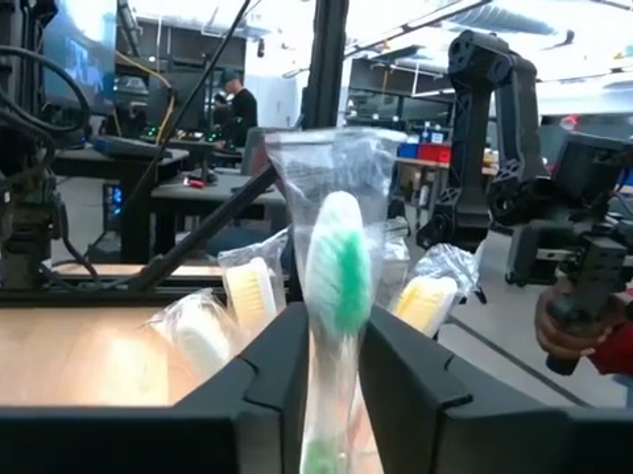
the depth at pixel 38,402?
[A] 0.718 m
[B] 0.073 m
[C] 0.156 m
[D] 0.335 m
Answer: D
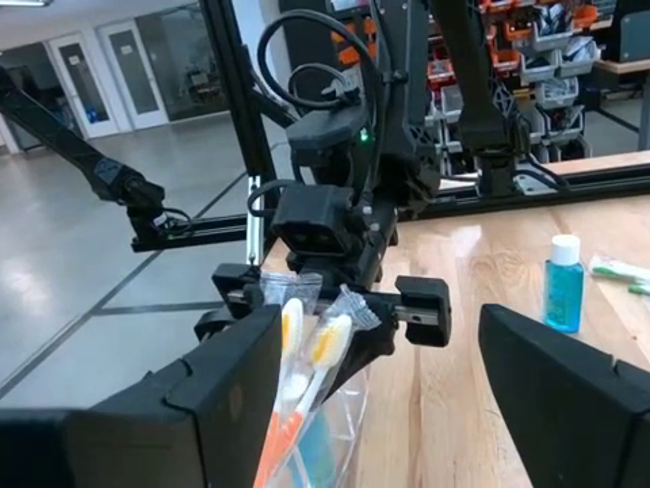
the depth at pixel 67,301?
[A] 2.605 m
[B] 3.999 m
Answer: A
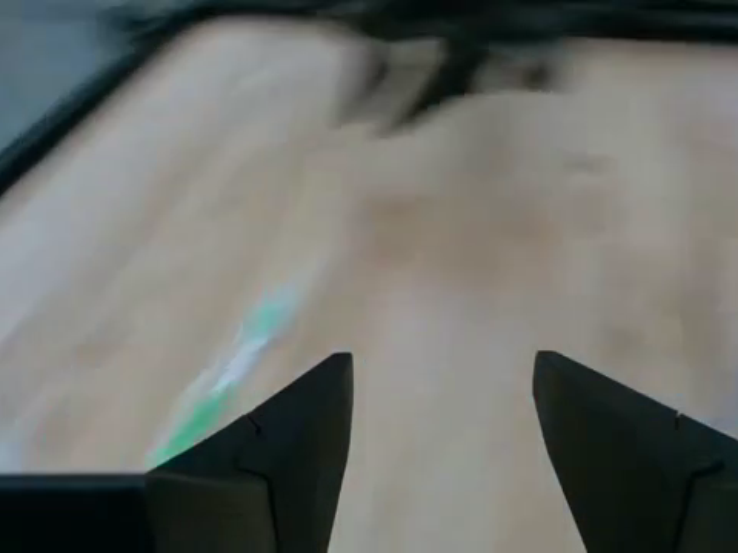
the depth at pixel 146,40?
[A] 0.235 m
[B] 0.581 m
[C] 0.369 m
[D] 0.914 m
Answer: B
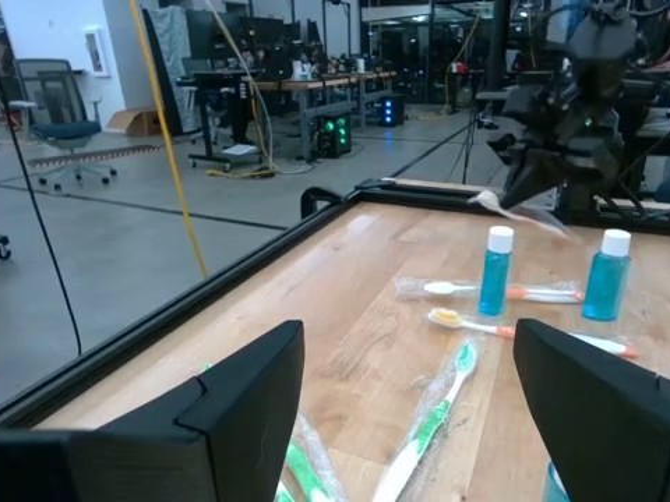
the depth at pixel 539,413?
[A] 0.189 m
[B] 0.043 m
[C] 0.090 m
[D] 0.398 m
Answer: C
